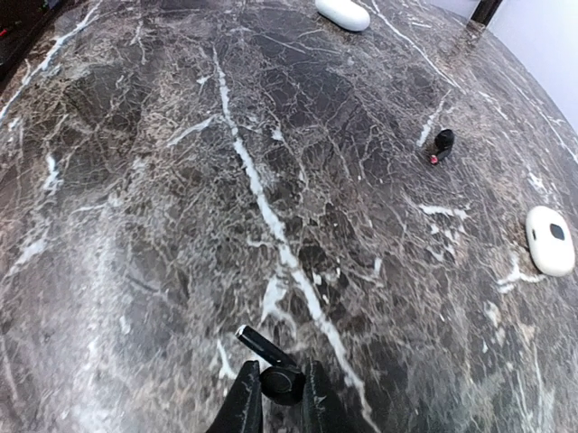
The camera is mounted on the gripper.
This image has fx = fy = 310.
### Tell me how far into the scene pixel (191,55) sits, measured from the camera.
~21.0 centimetres.

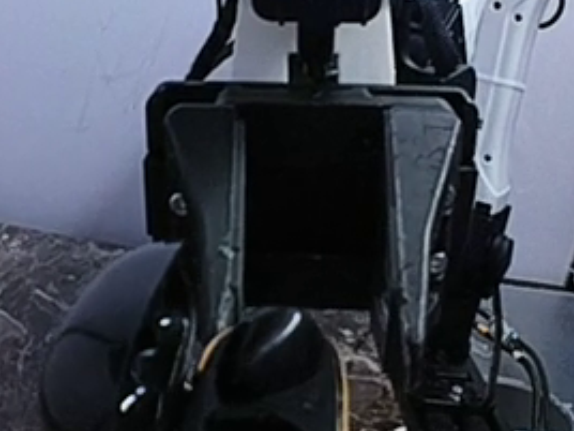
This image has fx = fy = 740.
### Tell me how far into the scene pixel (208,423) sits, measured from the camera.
~9.3 centimetres.

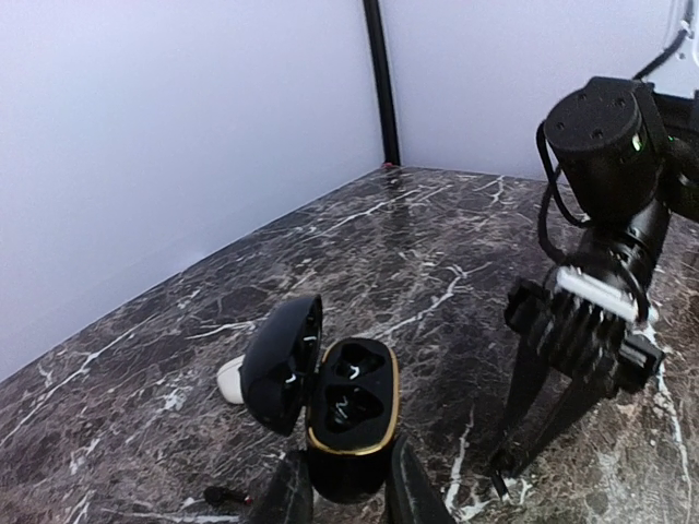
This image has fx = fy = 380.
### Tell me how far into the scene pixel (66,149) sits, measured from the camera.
~39.6 centimetres.

